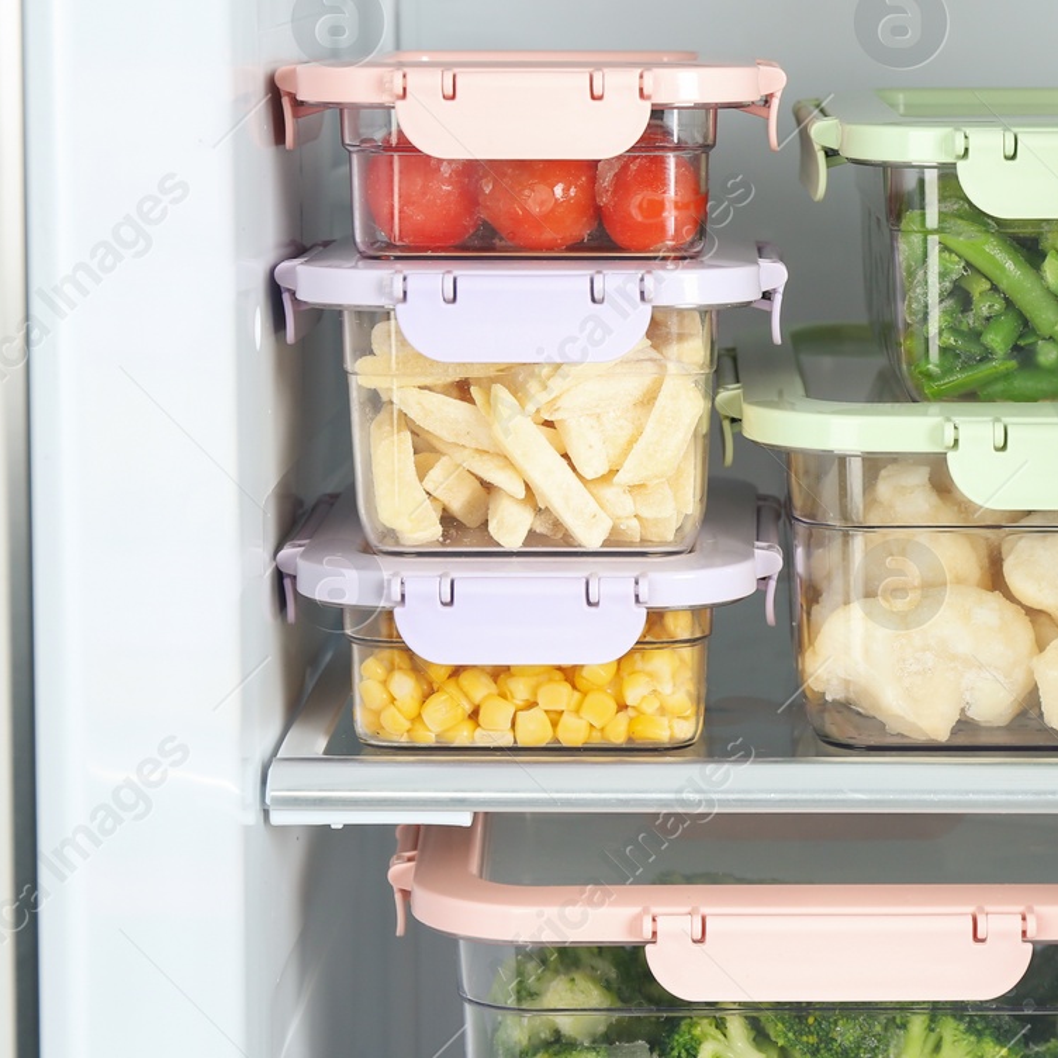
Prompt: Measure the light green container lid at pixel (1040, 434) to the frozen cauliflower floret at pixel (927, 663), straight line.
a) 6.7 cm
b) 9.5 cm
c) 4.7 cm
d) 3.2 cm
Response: a

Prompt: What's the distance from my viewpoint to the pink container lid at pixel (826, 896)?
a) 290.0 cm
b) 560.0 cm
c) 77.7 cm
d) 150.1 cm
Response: c

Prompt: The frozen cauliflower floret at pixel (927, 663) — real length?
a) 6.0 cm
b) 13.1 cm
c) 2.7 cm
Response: a

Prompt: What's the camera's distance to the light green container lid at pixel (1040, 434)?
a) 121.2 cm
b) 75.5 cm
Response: b

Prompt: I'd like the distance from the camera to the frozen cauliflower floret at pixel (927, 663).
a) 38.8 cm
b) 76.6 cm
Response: b

